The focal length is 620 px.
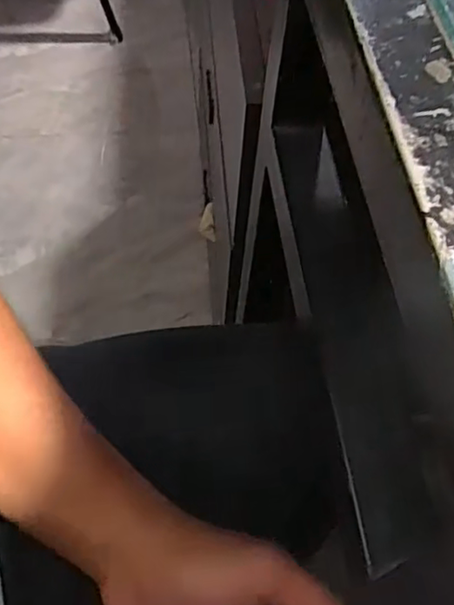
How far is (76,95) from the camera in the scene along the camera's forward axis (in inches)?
50.92

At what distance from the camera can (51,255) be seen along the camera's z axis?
1116 mm

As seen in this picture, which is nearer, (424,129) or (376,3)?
(424,129)

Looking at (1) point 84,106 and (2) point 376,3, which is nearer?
(2) point 376,3

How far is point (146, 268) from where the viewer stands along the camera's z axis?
109.8 centimetres

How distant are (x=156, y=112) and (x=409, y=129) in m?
1.134

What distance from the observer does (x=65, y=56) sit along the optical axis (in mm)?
1364

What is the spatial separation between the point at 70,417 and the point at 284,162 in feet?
0.637

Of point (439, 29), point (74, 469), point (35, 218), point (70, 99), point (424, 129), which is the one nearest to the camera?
point (424, 129)

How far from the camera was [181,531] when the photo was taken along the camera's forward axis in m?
0.299

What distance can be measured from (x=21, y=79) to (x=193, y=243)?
60.9cm

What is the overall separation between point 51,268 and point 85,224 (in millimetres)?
112

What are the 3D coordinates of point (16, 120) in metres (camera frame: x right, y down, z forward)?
(-0.438, -0.380, 1.286)

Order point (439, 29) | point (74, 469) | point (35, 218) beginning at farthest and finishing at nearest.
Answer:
point (35, 218) → point (74, 469) → point (439, 29)

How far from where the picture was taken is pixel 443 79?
0.641 feet

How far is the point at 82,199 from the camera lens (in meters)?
1.211

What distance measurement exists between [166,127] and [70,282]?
38.8 cm

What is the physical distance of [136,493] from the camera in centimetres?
31.1

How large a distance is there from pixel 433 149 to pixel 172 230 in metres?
0.950

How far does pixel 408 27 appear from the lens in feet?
0.683

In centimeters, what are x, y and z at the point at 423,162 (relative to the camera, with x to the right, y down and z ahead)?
(5.7, -4.1, 17.6)

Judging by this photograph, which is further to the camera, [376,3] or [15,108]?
[15,108]

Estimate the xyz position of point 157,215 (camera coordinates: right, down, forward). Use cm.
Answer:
(-13.2, -16.8, 118.5)
